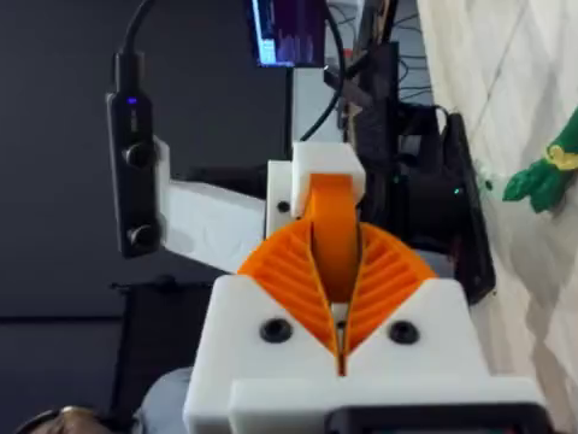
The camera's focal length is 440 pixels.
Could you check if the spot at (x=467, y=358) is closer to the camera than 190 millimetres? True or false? True
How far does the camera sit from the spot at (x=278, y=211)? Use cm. It's roughly 27.5 centimetres from the lens.
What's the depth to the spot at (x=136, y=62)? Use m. The depth is 0.312 metres.
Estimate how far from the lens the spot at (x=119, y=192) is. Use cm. Maybe 33.3 centimetres.
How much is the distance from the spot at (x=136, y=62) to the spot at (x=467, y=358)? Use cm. Close to 28.6 centimetres.
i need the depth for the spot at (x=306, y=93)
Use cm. It's about 289.8 centimetres away.
